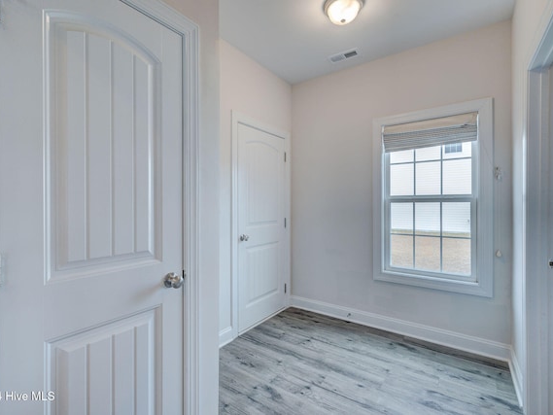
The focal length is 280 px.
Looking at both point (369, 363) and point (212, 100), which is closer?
point (212, 100)

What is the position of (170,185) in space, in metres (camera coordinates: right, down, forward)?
(-0.46, -0.10, 1.20)

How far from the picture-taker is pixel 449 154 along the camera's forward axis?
2420 mm

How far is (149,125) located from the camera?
1137 millimetres

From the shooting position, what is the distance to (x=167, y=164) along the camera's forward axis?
1193mm

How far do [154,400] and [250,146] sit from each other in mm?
2130

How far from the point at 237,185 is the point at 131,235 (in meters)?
1.55

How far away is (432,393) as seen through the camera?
5.89ft

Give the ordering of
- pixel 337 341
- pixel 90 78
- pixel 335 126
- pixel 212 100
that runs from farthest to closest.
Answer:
pixel 335 126
pixel 337 341
pixel 212 100
pixel 90 78

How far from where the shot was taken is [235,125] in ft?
8.36

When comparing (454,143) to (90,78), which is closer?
(90,78)

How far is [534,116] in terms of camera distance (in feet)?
5.06

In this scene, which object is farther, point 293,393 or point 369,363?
point 369,363

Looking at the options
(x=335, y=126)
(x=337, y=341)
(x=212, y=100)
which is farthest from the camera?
(x=335, y=126)

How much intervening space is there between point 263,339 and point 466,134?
2457 millimetres

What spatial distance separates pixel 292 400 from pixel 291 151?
7.88 ft

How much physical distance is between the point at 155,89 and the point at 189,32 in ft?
1.12

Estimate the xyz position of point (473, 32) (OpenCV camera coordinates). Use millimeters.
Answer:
(1594, -1414, 2251)

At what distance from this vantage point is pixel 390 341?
245cm

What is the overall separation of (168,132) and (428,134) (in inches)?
87.5

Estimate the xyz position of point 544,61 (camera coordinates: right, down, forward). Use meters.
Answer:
(1.40, -0.76, 1.45)

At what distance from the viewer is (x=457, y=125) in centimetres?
233

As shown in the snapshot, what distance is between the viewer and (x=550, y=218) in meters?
1.49
